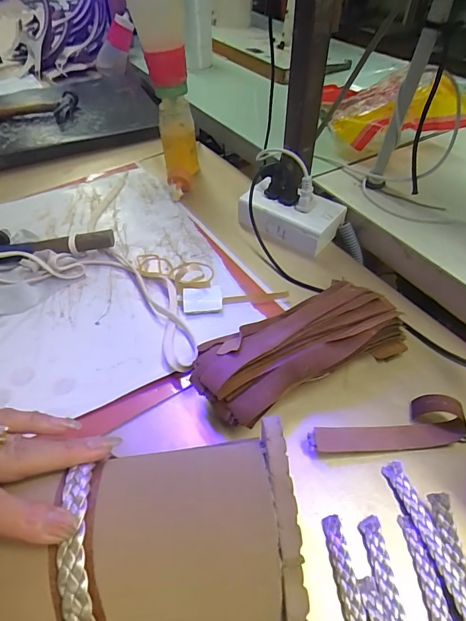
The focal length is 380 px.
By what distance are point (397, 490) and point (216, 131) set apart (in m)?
0.631

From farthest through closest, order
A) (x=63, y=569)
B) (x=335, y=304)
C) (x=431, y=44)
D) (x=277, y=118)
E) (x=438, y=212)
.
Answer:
1. (x=277, y=118)
2. (x=438, y=212)
3. (x=431, y=44)
4. (x=335, y=304)
5. (x=63, y=569)

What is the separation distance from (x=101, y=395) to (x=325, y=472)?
198 millimetres

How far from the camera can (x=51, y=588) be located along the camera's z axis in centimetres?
16.2

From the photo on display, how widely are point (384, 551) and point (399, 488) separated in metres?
0.045

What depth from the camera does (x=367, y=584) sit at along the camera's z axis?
0.809 ft

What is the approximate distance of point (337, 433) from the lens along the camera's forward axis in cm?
30.7

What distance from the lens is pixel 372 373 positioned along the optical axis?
14.15 inches

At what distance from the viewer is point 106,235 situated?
1.500 ft

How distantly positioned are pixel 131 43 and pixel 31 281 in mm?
786

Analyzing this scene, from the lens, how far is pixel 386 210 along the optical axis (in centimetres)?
47.8

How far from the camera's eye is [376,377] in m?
0.358

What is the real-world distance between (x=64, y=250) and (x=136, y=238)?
0.088 m

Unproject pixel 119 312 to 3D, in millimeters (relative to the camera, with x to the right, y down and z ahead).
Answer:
(-123, 2, 414)

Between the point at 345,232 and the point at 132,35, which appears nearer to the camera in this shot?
the point at 345,232

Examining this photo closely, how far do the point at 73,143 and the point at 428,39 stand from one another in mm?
558

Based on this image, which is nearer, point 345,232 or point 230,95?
point 345,232

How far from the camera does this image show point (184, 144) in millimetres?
560

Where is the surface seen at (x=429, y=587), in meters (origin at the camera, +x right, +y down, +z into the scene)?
(0.126, 0.177, 0.245)

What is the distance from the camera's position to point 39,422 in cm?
21.6

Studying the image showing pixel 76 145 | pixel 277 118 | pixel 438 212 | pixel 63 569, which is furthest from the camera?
pixel 277 118

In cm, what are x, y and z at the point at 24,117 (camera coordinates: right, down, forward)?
(-38.4, -35.6, 70.6)

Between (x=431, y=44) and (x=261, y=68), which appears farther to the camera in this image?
(x=261, y=68)
